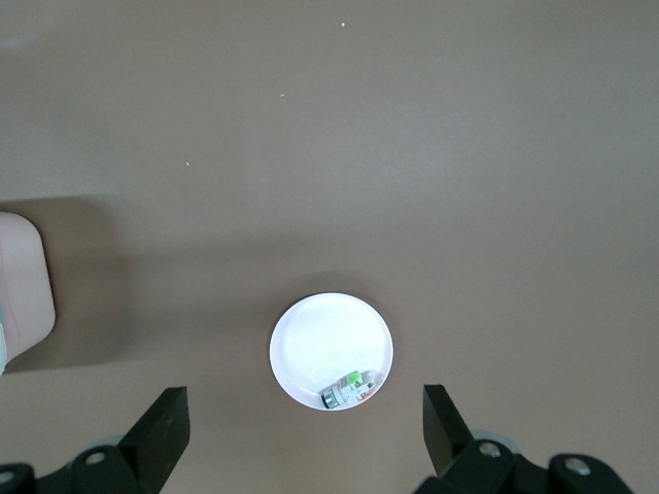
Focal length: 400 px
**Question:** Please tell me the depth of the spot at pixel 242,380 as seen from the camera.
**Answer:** 61.8 cm

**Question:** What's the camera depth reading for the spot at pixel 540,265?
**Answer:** 59.9 cm

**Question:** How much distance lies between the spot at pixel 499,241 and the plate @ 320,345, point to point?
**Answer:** 31.1 cm

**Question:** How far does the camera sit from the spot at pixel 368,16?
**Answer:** 55.2 cm

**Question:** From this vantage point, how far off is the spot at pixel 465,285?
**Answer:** 60.2 cm

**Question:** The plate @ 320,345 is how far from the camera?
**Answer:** 60.5 cm

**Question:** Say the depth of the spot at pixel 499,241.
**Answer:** 59.4 cm

